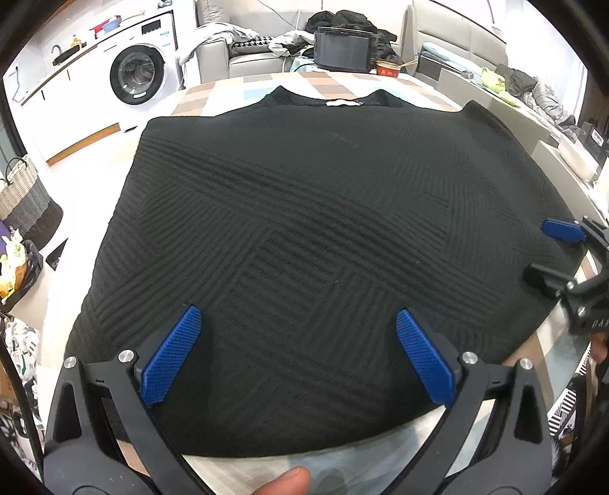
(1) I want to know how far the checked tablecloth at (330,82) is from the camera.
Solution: 48.4 centimeters
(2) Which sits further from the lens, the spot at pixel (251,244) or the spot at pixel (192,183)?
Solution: The spot at pixel (192,183)
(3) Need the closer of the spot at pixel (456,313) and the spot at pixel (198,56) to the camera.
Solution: The spot at pixel (456,313)
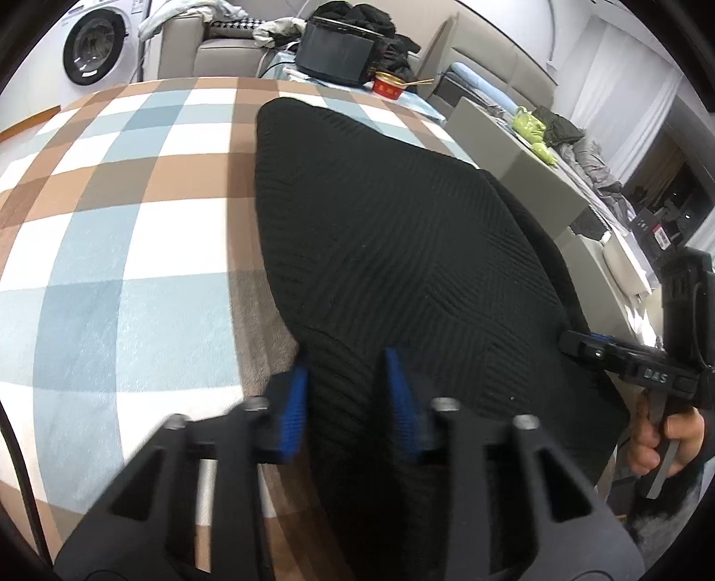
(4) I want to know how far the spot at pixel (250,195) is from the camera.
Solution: 21.3 centimeters
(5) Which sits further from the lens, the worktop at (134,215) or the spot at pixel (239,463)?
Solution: The worktop at (134,215)
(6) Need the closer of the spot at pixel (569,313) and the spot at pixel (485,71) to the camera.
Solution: The spot at pixel (569,313)
